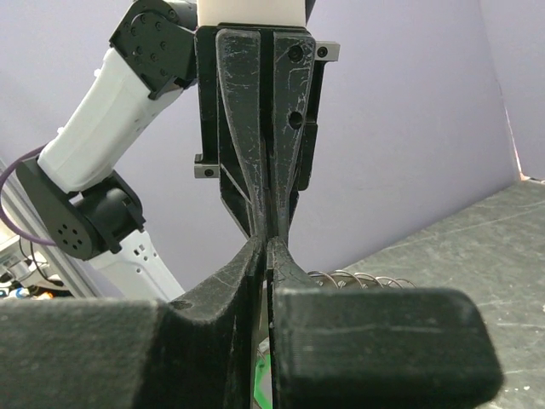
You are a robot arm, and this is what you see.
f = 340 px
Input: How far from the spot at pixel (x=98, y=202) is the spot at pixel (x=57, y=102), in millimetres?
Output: Straight line: 383 mm.
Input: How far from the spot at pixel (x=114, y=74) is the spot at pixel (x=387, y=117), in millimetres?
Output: Straight line: 588 mm.
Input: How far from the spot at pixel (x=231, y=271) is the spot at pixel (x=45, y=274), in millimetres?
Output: Straight line: 968 mm.
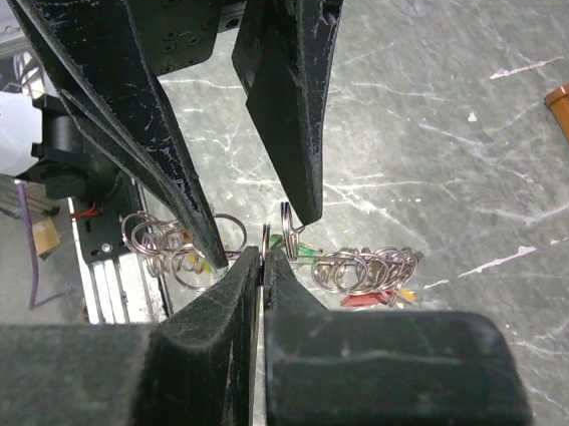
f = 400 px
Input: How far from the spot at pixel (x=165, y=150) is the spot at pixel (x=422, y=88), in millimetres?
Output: Straight line: 489 mm.
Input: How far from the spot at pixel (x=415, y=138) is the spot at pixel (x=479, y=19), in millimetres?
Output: Straight line: 207 mm.
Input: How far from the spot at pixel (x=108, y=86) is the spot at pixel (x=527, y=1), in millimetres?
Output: Straight line: 654 mm.
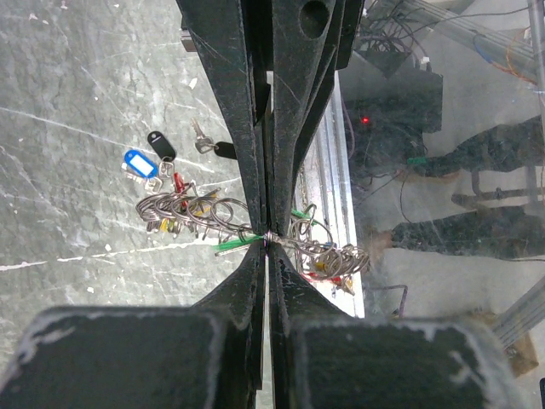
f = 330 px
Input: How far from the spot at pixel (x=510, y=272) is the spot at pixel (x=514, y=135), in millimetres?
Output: Straight line: 246 mm.
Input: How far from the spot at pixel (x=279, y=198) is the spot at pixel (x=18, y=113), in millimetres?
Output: Straight line: 467 mm.
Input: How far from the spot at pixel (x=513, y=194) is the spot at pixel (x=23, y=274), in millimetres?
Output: Straight line: 773 mm.
